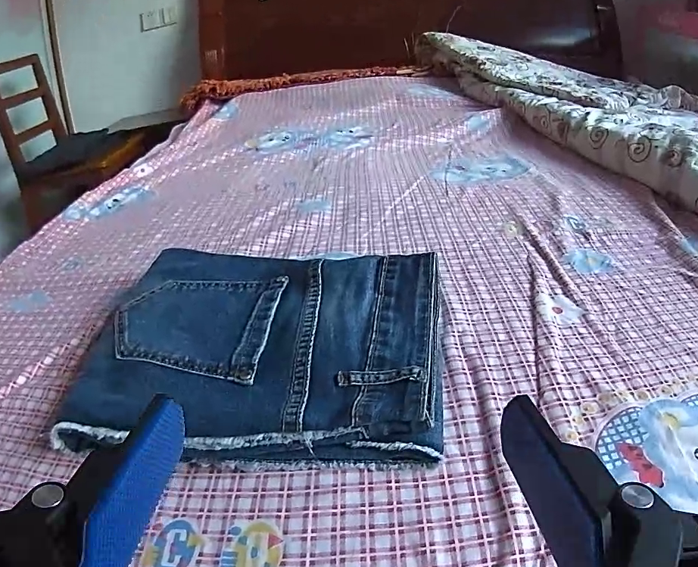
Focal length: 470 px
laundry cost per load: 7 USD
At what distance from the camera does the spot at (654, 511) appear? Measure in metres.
0.060
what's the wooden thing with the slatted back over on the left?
a wooden chair
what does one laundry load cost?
7 USD
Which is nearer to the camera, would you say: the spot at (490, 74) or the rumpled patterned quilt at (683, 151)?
rumpled patterned quilt at (683, 151)
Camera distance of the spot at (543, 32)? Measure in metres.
1.654
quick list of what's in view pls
Folded denim, a bed with a printed sheet, a patterned quilt, a wooden chair, wall switches and two gripper fingers.
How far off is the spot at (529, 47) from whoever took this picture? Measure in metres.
1.683
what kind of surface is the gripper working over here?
It's a bed covered with a pink checked sheet with cartoon prints.
